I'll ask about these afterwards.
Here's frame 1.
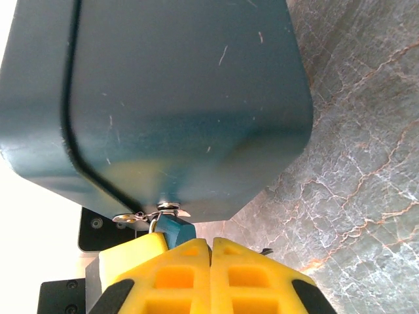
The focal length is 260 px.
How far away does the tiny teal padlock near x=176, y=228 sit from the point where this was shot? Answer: 0.113 m
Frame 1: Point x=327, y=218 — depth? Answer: 0.149 m
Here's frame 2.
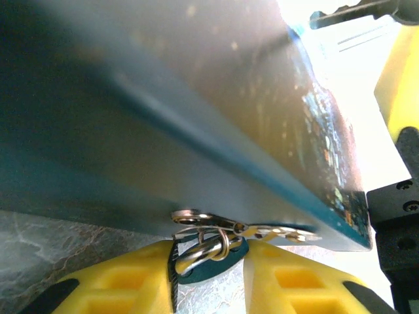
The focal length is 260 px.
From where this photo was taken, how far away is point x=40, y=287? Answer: 0.071 m
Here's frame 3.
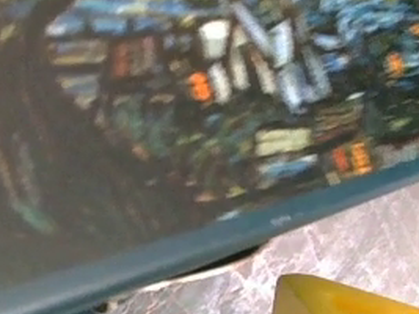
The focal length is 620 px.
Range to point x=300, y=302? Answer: 0.086 m
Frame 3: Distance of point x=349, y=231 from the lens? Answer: 0.195 m
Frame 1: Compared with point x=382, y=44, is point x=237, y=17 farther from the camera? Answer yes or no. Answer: no
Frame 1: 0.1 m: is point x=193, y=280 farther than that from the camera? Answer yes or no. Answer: no
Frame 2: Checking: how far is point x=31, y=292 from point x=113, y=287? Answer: 0.022 m
